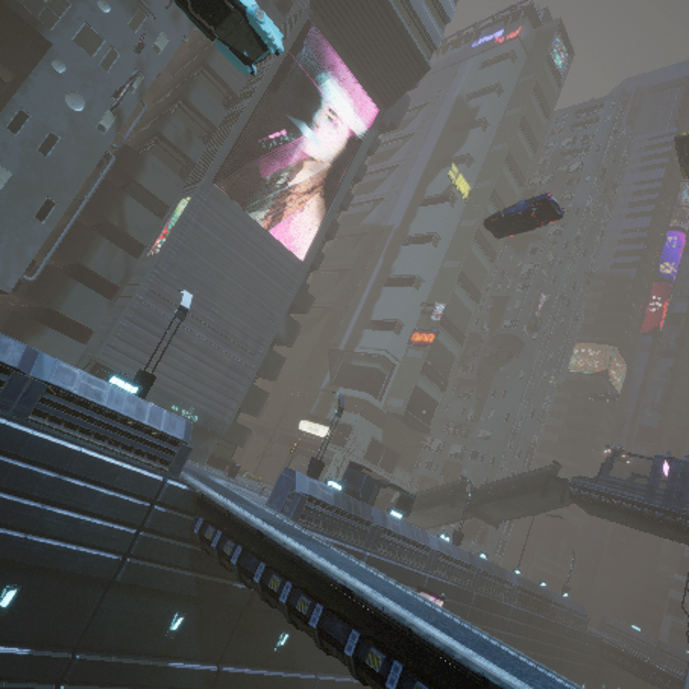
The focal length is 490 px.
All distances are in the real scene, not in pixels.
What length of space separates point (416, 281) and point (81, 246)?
37.4 m

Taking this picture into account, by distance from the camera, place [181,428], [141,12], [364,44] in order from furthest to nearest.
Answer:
[364,44] → [141,12] → [181,428]

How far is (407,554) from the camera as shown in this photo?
27457mm

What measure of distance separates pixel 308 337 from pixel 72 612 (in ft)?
162

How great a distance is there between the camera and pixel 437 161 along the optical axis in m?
64.8

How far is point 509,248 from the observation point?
2880 inches

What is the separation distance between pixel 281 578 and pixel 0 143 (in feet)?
79.2

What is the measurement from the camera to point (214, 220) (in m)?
29.6

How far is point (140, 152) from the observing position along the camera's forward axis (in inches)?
1265

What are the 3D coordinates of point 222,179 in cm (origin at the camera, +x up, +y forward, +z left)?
(1697, 5024, 1264)

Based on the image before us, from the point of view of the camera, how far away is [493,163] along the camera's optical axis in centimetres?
6203

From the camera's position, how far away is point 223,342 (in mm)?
30555

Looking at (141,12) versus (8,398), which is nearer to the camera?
(8,398)

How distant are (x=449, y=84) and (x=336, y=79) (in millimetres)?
24427

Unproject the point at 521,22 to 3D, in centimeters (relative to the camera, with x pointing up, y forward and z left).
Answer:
(4450, 6834, -2441)

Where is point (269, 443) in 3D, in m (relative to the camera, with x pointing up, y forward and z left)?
(-12.03, 58.18, 9.06)

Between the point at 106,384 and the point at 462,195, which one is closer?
the point at 106,384

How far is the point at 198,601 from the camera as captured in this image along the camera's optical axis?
18454 mm

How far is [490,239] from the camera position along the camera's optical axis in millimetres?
61207

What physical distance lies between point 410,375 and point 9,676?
4326 cm

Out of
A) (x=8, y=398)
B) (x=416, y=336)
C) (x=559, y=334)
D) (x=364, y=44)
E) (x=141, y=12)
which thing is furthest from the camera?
(x=559, y=334)

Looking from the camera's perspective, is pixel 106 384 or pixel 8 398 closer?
pixel 8 398

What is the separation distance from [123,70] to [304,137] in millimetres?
28411
